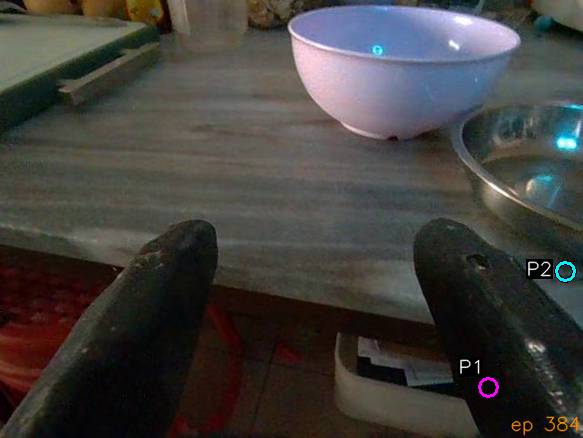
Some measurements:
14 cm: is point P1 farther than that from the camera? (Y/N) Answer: N
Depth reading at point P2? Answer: approximately 16.6 cm
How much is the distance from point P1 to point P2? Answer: approximately 13.5 cm
